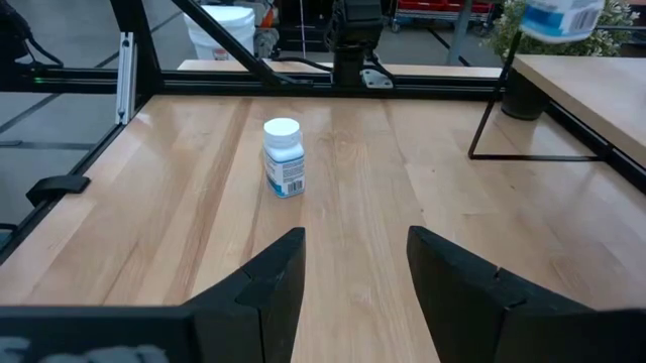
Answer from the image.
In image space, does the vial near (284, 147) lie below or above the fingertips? above
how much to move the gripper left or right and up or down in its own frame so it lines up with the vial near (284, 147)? left by 5.6cm, down by 3.5cm
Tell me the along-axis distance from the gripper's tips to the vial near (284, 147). ~25.7cm
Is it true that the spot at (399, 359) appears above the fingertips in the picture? no
